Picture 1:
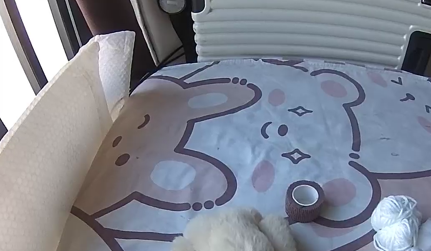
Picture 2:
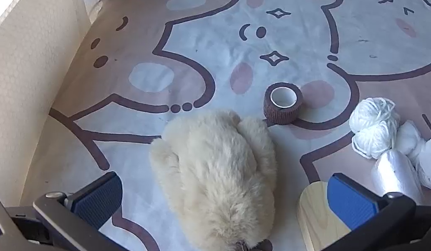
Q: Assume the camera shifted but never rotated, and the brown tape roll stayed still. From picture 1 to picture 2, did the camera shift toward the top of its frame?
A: No
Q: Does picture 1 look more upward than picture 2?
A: Yes
